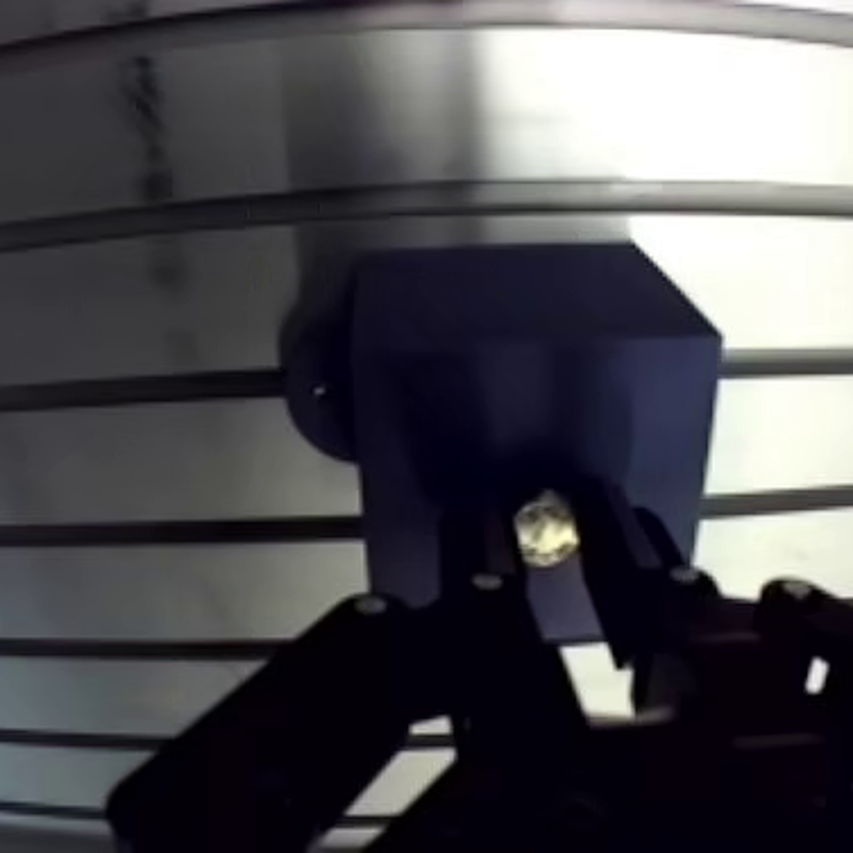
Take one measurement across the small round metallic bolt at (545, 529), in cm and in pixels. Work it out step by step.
Real size ≈ 1.5 cm
Endpoints: (537, 495), (555, 565)
Apparent size = √((555 - 537)² + (565 - 495)²) = 72 px
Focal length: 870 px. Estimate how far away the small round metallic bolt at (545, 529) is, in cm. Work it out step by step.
Distance from the camera = focal length × real size / apparent size = 870 × 1.5 / 72 = 18.1 cm
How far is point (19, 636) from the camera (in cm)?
29.2
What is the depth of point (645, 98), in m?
0.207
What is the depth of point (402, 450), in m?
0.176
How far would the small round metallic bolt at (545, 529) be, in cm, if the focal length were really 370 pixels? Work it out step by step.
Distance from the camera = focal length × real size / apparent size = 370 × 1.5 / 72 = 7.7 cm
